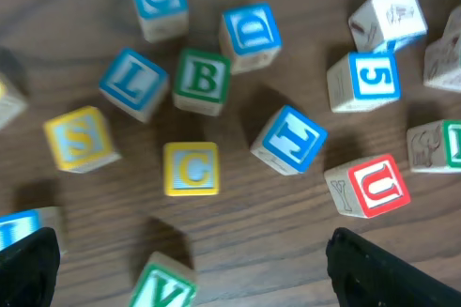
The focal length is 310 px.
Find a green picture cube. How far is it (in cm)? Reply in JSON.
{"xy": [202, 84], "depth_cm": 18.1}
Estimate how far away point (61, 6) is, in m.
0.218
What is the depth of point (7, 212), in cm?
19.3
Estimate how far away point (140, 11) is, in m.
0.188
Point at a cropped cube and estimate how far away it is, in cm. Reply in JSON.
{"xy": [388, 24], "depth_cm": 19.2}
